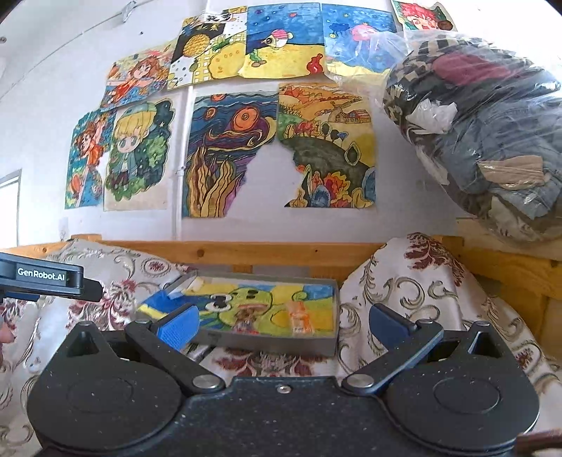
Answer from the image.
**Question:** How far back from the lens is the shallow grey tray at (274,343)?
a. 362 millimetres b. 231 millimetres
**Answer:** a.

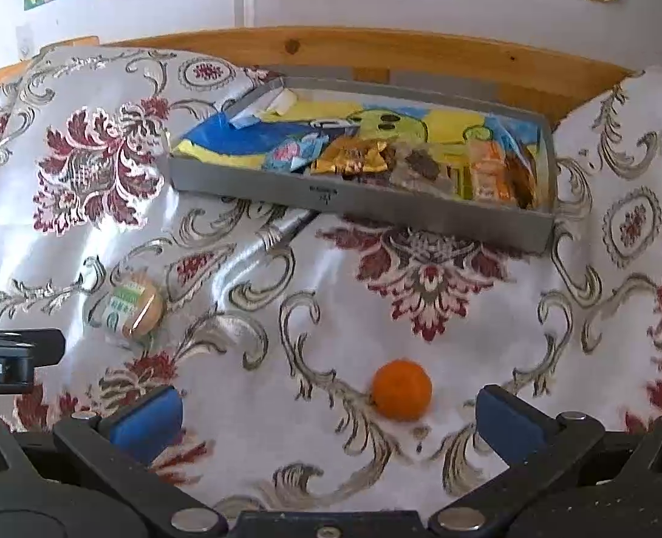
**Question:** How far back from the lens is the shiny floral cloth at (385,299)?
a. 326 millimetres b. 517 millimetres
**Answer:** a.

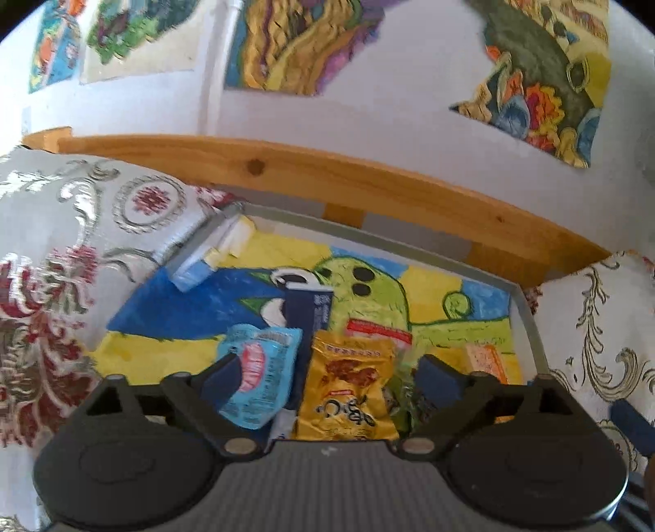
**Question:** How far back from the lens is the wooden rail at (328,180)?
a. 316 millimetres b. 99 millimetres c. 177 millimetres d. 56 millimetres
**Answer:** a.

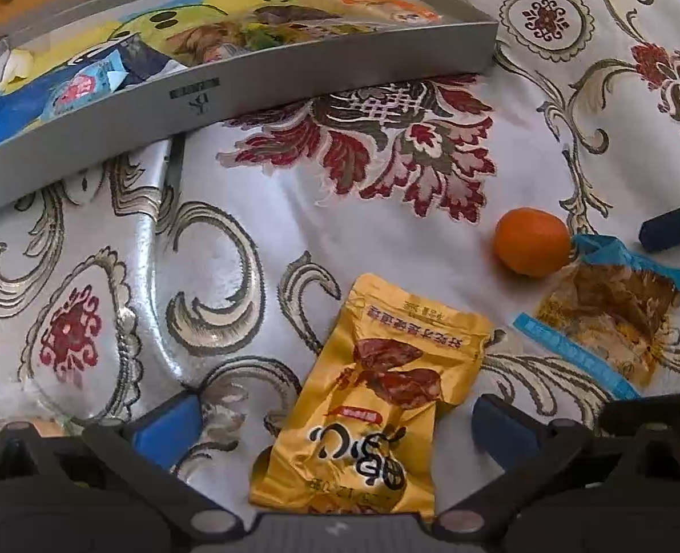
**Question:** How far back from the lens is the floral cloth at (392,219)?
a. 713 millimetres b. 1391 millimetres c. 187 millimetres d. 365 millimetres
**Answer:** c.

